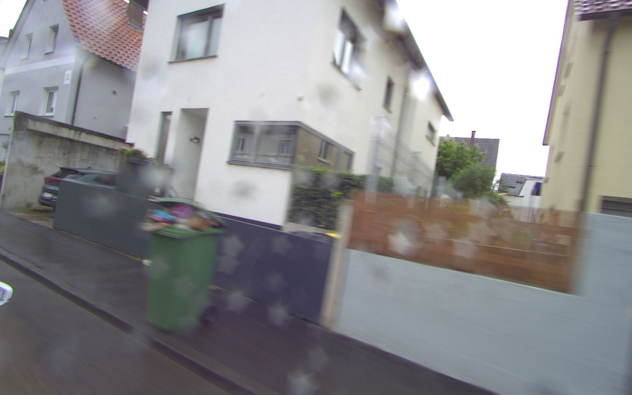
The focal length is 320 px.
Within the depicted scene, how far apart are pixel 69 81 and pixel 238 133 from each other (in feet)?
33.1

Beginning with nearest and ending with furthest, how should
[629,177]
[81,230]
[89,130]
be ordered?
[629,177] → [81,230] → [89,130]

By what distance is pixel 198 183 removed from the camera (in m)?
8.19

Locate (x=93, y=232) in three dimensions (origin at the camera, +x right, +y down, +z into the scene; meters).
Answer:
(-4.71, 0.53, 6.82)

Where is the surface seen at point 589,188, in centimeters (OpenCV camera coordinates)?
(527, -33, 630)

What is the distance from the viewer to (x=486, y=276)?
3020mm

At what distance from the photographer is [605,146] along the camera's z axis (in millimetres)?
6310

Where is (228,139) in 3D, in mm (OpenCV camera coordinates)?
(-2137, -1550, 7802)

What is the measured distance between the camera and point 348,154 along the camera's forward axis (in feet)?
28.9

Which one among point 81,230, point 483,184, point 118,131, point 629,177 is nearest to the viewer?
point 629,177

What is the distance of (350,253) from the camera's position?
12.2ft

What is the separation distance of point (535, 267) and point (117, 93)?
16.6 metres

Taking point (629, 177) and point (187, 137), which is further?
point (187, 137)

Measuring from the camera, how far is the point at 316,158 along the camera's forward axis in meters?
16.4

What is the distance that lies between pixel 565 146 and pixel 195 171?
982cm

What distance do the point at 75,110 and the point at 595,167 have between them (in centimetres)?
1679

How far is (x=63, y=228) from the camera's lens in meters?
7.42

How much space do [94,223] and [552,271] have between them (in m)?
7.82

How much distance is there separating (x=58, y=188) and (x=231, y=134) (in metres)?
5.37

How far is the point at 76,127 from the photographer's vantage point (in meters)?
13.2

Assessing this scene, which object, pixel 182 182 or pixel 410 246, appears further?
pixel 182 182

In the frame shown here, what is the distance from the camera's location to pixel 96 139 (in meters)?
11.5

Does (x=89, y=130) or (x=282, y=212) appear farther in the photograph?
(x=89, y=130)
